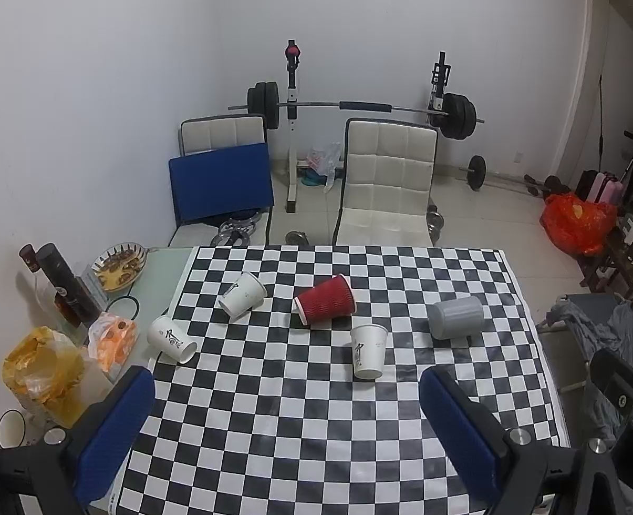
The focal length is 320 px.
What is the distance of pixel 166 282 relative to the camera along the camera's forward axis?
0.747 m

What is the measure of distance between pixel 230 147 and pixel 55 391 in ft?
3.987

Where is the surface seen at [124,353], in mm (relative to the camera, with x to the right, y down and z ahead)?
(-403, 201, 571)

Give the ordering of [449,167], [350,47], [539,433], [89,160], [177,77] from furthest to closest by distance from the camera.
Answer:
[449,167] > [350,47] > [177,77] > [89,160] > [539,433]

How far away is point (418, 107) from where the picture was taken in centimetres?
220.8

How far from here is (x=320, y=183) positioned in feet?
7.945

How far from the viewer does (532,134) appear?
7.586 feet

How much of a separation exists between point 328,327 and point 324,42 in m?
1.997

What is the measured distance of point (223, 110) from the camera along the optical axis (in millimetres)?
2021

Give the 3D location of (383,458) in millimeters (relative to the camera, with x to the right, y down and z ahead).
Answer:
(124, 345, 473)

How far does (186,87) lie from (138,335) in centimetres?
126.5

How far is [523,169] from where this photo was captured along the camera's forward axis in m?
2.576

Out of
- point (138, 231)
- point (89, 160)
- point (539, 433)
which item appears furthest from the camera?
point (138, 231)

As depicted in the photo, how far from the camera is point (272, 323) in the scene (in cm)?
67.5

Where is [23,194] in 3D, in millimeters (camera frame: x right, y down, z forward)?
(-628, -150, 474)

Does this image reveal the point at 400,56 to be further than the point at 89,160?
Yes

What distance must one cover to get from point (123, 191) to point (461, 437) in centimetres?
110.3

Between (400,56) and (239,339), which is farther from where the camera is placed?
(400,56)

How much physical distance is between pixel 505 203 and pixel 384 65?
58.89 inches

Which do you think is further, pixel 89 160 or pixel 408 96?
pixel 408 96

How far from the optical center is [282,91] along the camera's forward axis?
208.9 cm

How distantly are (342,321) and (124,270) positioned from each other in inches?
22.97

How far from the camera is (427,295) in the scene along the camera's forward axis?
739mm
